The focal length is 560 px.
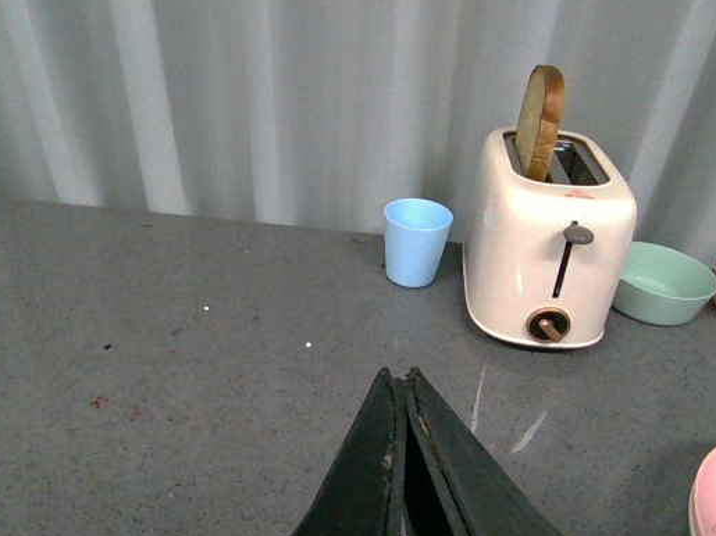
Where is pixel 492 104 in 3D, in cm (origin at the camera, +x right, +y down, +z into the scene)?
(15.8, -19.2, 65.6)

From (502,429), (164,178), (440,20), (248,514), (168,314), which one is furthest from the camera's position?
(164,178)

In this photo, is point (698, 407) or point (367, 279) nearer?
point (698, 407)

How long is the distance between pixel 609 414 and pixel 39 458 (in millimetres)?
466

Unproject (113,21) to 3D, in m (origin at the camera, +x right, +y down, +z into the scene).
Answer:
(-0.287, -0.289, 0.640)

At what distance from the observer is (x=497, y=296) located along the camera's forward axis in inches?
20.79

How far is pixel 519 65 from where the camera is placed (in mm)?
621

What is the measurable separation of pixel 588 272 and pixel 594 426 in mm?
132

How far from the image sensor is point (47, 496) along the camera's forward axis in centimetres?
38.0

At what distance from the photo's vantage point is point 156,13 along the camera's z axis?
62.2cm

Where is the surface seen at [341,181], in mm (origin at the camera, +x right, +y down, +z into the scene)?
(-22, -114, 728)

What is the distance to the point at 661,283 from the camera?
2.181 feet

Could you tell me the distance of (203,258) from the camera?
2.203ft

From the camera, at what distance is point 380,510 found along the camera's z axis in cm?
6.5

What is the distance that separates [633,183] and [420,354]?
1.157 feet

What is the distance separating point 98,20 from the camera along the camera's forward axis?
65.6cm

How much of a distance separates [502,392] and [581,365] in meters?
0.10

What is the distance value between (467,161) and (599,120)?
0.16m

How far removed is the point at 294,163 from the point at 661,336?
1.530 feet

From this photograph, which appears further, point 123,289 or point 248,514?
point 123,289

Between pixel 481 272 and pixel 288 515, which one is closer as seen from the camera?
pixel 288 515

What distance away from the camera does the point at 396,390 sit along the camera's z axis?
0.09 metres

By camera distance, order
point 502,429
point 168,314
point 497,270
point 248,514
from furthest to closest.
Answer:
point 168,314
point 497,270
point 502,429
point 248,514
